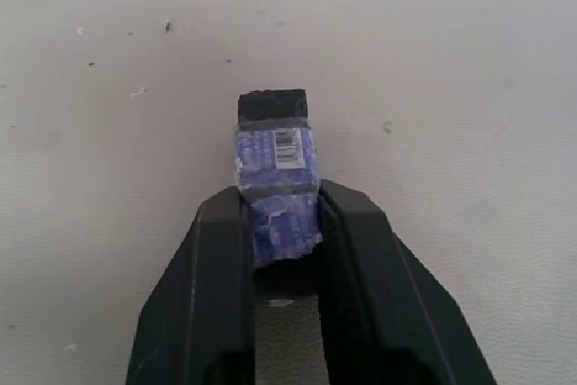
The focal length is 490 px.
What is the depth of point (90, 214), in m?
0.103
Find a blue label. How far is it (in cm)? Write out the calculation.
Pixel: (275, 170)
Edge pixels: (247, 199), (315, 193)
Apparent size = √((315 − 247)² + (199 − 193)²) = 68 px
Physical size ≈ 1.2 cm
Depth = focal length × physical size ÷ apparent size = 490 × 1.2 ÷ 68 = 8.6 cm
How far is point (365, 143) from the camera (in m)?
0.116
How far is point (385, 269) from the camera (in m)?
0.067
